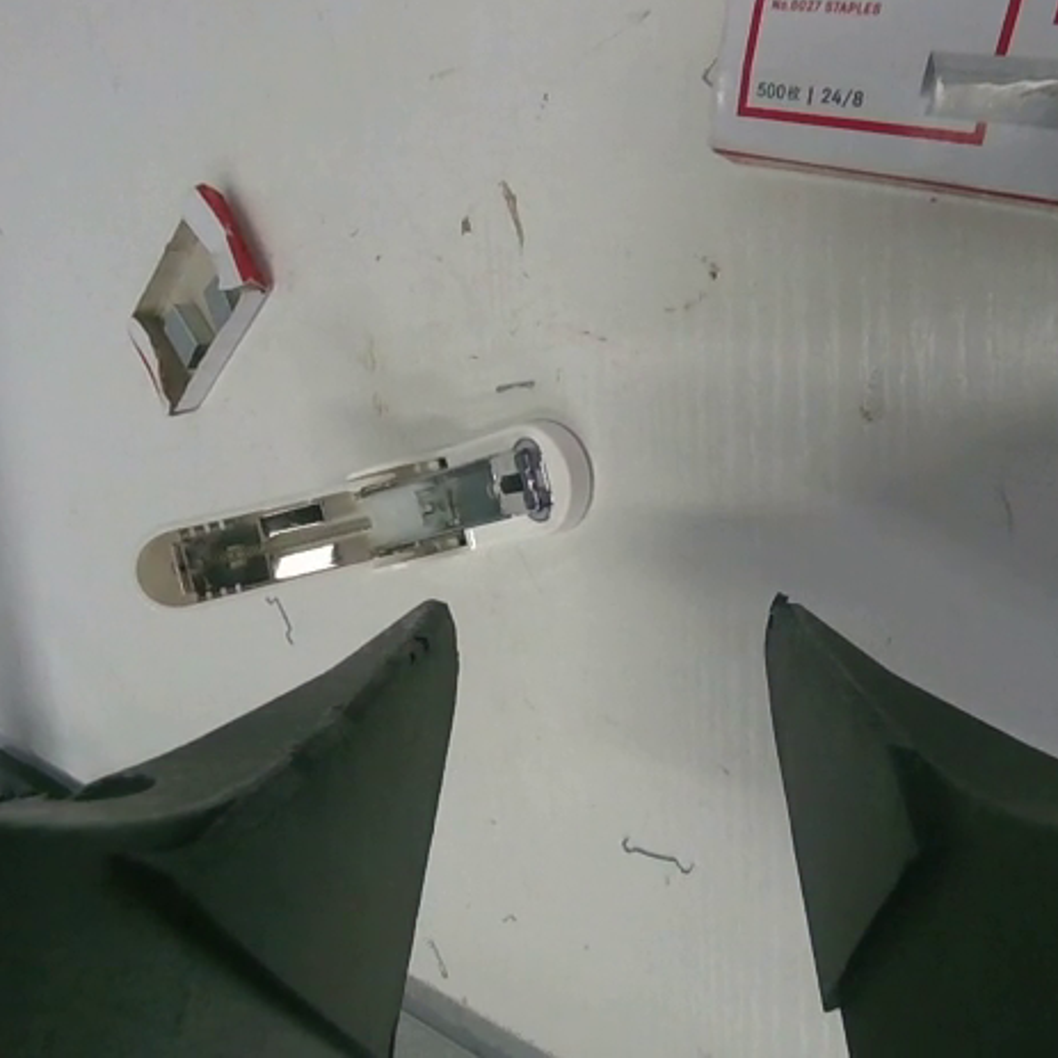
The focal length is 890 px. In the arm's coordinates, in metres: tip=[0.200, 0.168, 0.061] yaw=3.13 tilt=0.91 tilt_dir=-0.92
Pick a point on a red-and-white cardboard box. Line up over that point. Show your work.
Red-and-white cardboard box: at (979, 76)
Where the gripper would land: (751, 564)
Error right in the image ≈ 0.044 m
Error up in the image ≈ 0.086 m
Image right, in the arm's axes = (cos(yaw), sin(yaw)) = (cos(3.13), sin(3.13)) = (-1.000, 0.012)
Image up, in the arm's axes = (-sin(yaw), cos(yaw)) = (-0.012, -1.000)
Move = error right · image right + error up · image up = 0.044 · (-1.000, 0.012) + 0.086 · (-0.012, -1.000) = (-0.045, -0.085) m
Goal = tip + move = (0.200, 0.168) + (-0.045, -0.085) = (0.155, 0.083) m
Length of the move = √((-0.045)² + (-0.085)²) = 0.096 m
Already lined up (within 0.02 m)? 0.096 ≥ 0.02, so no
